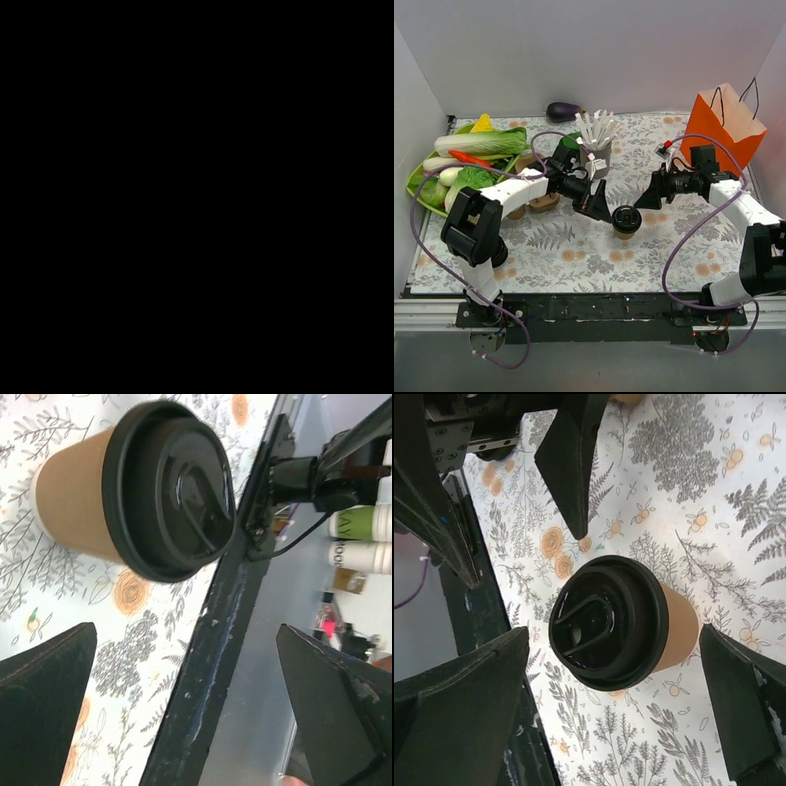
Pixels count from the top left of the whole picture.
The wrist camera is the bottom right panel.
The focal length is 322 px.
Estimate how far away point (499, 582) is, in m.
0.453
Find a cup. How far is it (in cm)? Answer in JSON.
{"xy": [617, 623], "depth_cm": 19.1}
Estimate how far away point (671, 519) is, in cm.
30.0
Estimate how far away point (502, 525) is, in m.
0.470
